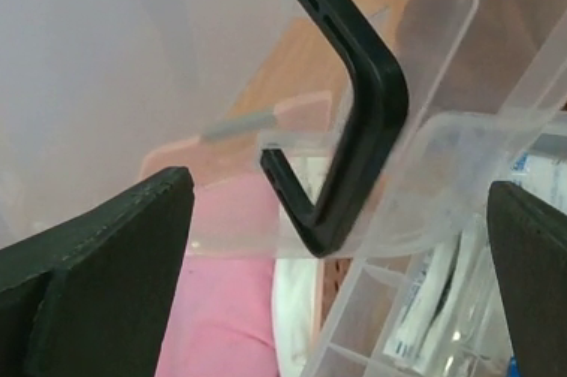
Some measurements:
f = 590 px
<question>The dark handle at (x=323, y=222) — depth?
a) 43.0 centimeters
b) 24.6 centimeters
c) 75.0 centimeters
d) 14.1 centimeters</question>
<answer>d</answer>
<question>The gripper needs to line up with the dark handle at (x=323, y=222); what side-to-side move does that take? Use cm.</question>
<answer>0.3 centimeters left.</answer>
